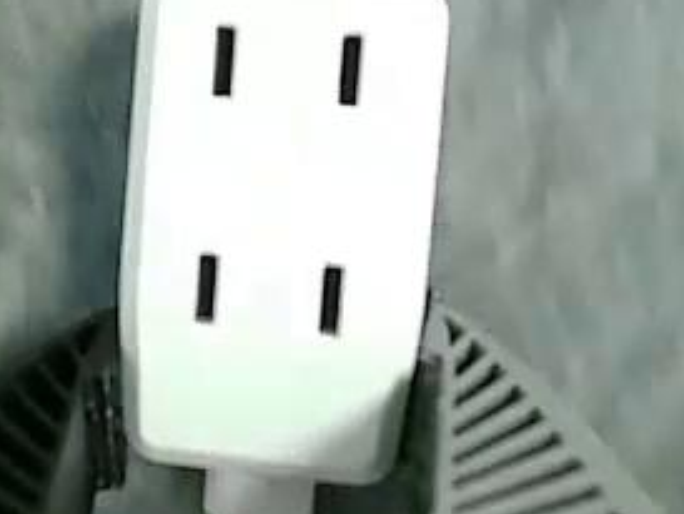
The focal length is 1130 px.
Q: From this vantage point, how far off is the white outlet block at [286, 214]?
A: 11.1 cm, roughly.
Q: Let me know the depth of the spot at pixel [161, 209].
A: I'd say 11.2 cm.
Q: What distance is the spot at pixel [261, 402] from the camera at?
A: Maybe 11.5 cm.
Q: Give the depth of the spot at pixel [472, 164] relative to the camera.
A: It's roughly 12.4 cm from the lens.
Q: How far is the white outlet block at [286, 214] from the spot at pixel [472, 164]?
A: I'd say 2.4 cm.
